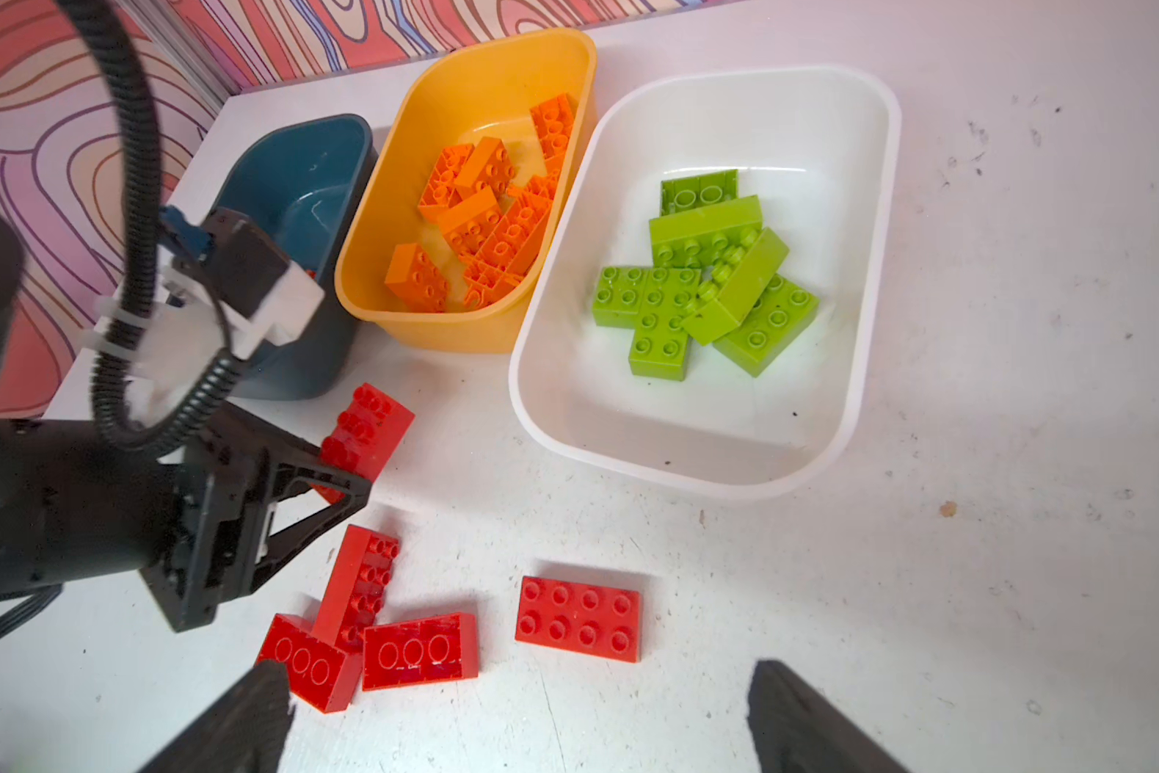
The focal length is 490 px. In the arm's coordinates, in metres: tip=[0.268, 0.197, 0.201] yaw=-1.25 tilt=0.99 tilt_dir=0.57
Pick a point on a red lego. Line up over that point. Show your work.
Red lego: pixel (576, 618)
Spot straight below the gripper: (638, 680)
Error right in the image ~ -0.026 m
Error up in the image ~ 0.027 m
Image right, in the arm's axes = (cos(yaw), sin(yaw)) = (cos(-1.25), sin(-1.25)) = (0.315, -0.949)
Image up, in the arm's axes = (-sin(yaw), cos(yaw)) = (0.949, 0.315)
Move = error right * image right + error up * image up = -0.026 * (0.315, -0.949) + 0.027 * (0.949, 0.315) = (0.017, 0.033) m
New position = tip + move = (0.268, 0.197) + (0.017, 0.033) = (0.285, 0.230) m
Distance to move = sqrt(0.017**2 + 0.033**2) = 0.037 m
Lined up to begin with (within 0.02 m)? 0.037 >= 0.02, so no
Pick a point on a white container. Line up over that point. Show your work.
White container: pixel (728, 434)
Spot straight below the gripper: (638, 680)
Error right in the image ~ 0.066 m
Error up in the image ~ 0.116 m
Image right, in the arm's axes = (cos(yaw), sin(yaw)) = (cos(-1.25), sin(-1.25)) = (0.315, -0.949)
Image up, in the arm's axes = (-sin(yaw), cos(yaw)) = (0.949, 0.315)
Move = error right * image right + error up * image up = 0.066 * (0.315, -0.949) + 0.116 * (0.949, 0.315) = (0.131, -0.026) m
New position = tip + move = (0.268, 0.197) + (0.131, -0.026) = (0.399, 0.171) m
Distance to move = sqrt(0.131**2 + (-0.026)**2) = 0.134 m
Lined up to begin with (within 0.02 m)? 0.134 >= 0.02, so no
